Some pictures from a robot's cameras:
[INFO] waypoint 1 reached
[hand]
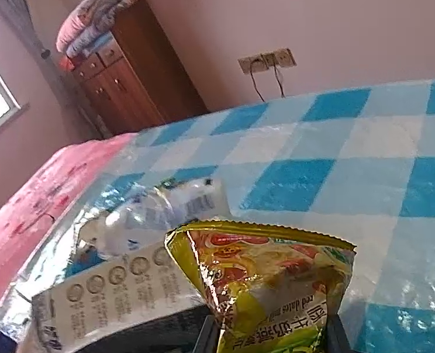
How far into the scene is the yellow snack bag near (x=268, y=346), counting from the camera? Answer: 0.3 ft
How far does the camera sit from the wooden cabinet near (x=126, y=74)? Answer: 6.8 ft
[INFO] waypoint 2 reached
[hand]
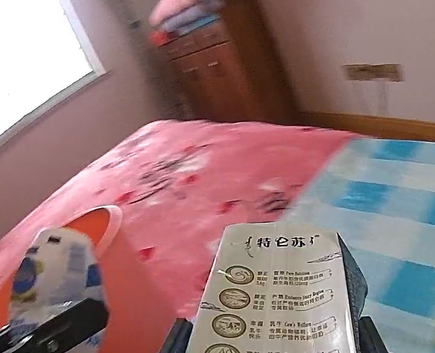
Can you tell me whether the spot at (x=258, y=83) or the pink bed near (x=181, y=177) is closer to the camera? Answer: The pink bed near (x=181, y=177)
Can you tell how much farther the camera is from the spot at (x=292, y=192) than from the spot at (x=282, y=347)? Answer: 2.0 ft
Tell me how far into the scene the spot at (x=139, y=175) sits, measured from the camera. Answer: 4.0 ft
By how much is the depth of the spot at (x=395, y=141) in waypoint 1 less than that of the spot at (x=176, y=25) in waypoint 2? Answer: 6.4 ft
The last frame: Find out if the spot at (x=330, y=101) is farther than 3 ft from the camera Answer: Yes
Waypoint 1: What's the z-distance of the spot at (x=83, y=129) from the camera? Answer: 9.5 ft
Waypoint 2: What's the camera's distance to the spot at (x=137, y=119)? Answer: 9.5 ft
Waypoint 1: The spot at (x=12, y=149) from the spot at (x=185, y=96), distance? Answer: 4.9 ft
